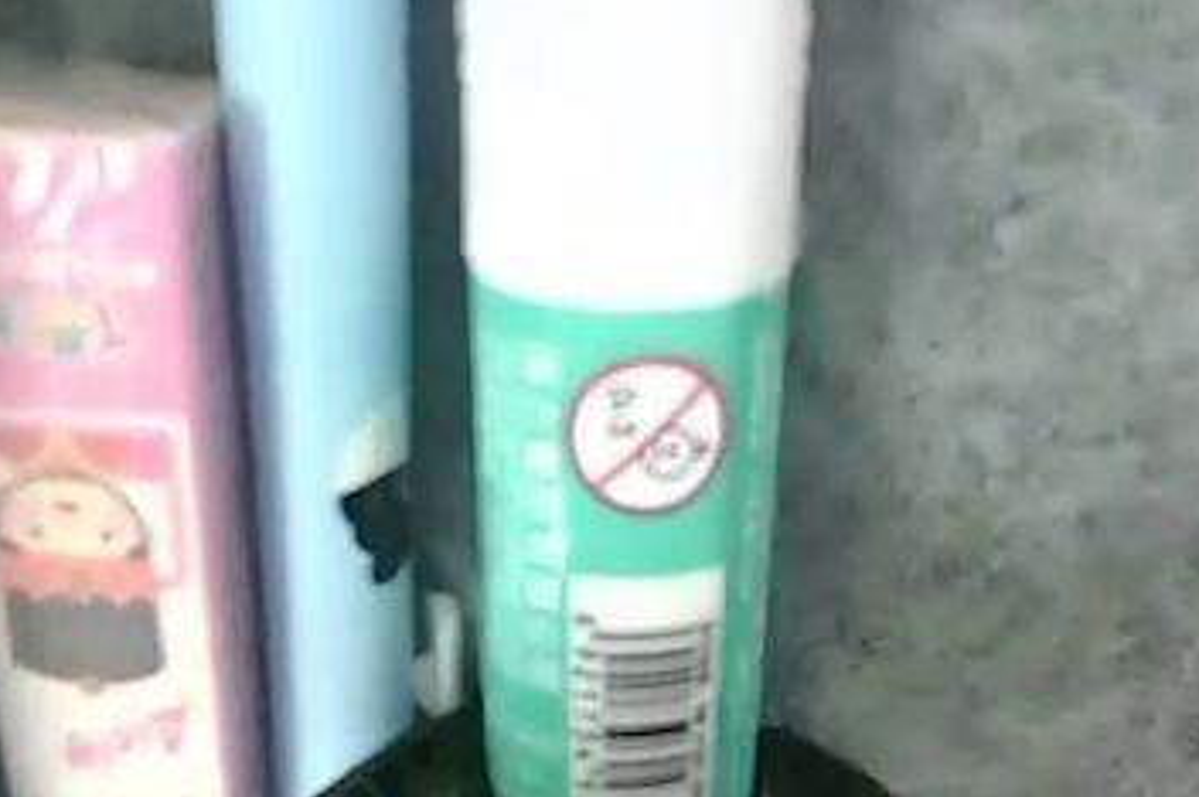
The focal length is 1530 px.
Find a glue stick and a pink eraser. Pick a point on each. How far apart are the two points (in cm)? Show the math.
Glue stick: pixel (628, 15), depth ≈ 7.9 cm
Pink eraser: pixel (63, 212), depth ≈ 8.6 cm
Offset across the image ≈ 3.3 cm
Depth offset = 8.6 − 7.9 = 0.7 cm
Total distance = √(offset across the image² + depth offset²) = √(3.3² + 0.7²) = 3.4 cm
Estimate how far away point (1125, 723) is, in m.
0.12
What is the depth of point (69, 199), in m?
0.09
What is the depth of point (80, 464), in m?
0.09
